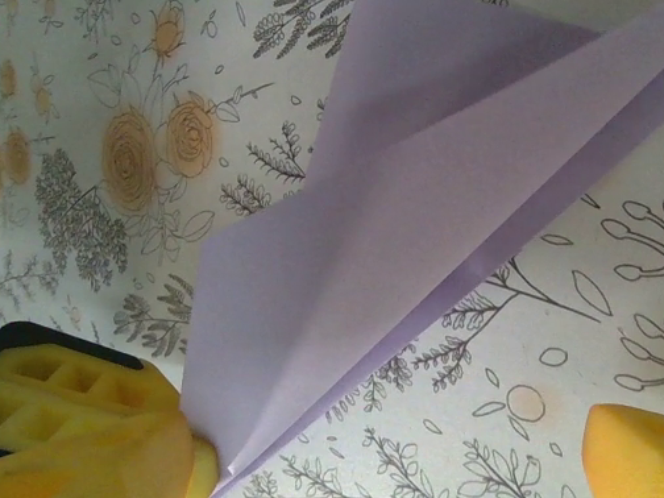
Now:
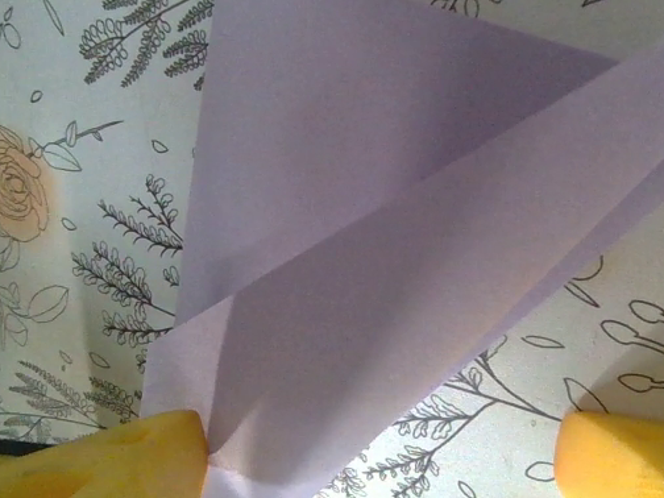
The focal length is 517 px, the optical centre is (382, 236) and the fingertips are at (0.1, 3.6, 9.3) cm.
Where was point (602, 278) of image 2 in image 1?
[603, 185]
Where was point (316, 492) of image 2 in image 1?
[373, 382]
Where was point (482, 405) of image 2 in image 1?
[508, 297]
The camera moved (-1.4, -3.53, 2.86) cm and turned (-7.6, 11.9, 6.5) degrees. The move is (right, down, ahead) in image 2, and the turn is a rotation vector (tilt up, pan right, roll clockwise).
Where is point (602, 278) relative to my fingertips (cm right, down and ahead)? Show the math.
Same point in image 1: (603, 185)
Lens distortion: small
Corrected for the turn = (603, 185) rotated by (7.6, -11.9, -6.5) degrees = (478, 102)
Shift in y = 102 - 278 = -176 px
Pixels from centre = 102 - 236 = -134 px
Depth = (focal length * move down - pixels from centre * move ahead) / shift = (517 * (-3.53) - (-134) * 2.86) / (-176) = (-1825.01 - (-383.24)) / (-176) = -1441.77 / (-176) = 8.2 cm
Right of the camera = (x - centre x) * depth / focal length = (602 - 382) * 8.2 / 517 = 3.5 cm
Down from the camera = (y - centre y) * depth / focal length = (278 - 236) * 8.2 / 517 = 0.7 cm
Offset = (right, down, depth) - fingertips = (3.5, 0.7, 8.2) - (0.1, 3.6, 9.3) = (3.4, -2.9, -1.1) cm
Between the fingers? no
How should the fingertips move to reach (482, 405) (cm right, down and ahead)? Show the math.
Same point in image 1: (508, 297)
Lens distortion: small
Corrected for the turn = (508, 297) rotated by (7.6, -11.9, -6.5) degrees = (400, 219)
Shift in y = 219 - 405 = -186 px
Pixels from centre = 219 - 236 = -17 px
Depth = (focal length * move down - pixels from centre * move ahead) / shift = (517 * (-3.53) - (-17) * 2.86) / (-186) = (-1825.01 - (-48.62)) / (-186) = -1776.39 / (-186) = 9.6 cm
Right of the camera = (x - centre x) * depth / focal length = (482 - 382) * 9.6 / 517 = 1.9 cm
Down from the camera = (y - centre y) * depth / focal length = (405 - 236) * 9.6 / 517 = 3.1 cm
Offset = (right, down, depth) - fingertips = (1.9, 3.1, 9.6) - (0.1, 3.6, 9.3) = (1.8, -0.5, 0.3) cm
Between the fingers? yes
